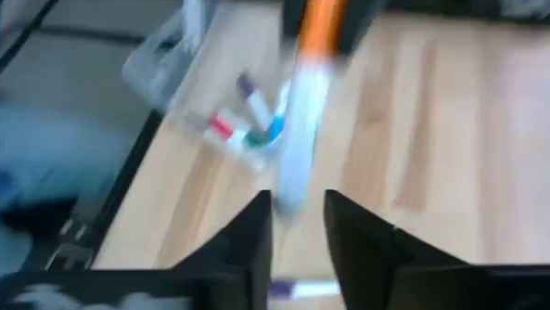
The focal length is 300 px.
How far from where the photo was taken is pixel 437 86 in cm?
36.1

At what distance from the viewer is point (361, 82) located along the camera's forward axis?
37.6cm

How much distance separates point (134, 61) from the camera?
1.039ft

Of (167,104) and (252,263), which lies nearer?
(252,263)

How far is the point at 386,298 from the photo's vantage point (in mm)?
62

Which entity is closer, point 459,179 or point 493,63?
point 459,179

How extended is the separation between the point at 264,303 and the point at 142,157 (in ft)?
1.038

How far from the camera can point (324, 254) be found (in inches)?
11.38

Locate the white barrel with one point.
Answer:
(296, 166)

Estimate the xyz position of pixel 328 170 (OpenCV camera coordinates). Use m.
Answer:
(0.058, 0.017, 0.328)

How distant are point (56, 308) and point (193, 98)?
373 millimetres

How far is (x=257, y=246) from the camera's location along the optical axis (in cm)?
6.7

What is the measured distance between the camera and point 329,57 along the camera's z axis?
0.087m

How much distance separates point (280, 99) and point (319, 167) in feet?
0.335

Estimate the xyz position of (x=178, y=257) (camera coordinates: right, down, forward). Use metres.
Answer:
(-0.096, 0.102, 0.301)

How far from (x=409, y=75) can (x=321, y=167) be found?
0.550 ft

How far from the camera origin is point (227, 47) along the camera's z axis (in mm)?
424

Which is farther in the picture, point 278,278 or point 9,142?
point 9,142
